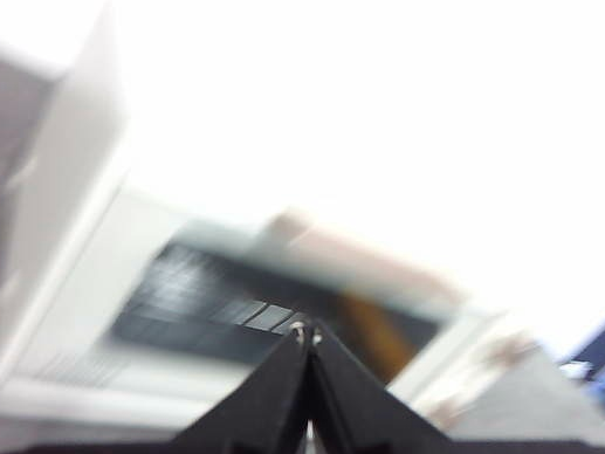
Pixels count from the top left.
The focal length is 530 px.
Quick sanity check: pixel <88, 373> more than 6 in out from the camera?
Yes
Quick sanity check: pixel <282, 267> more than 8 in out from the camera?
Yes
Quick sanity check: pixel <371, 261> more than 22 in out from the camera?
No
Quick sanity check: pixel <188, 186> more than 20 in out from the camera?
No
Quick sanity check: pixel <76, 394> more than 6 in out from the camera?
Yes
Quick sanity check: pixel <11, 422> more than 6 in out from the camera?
Yes
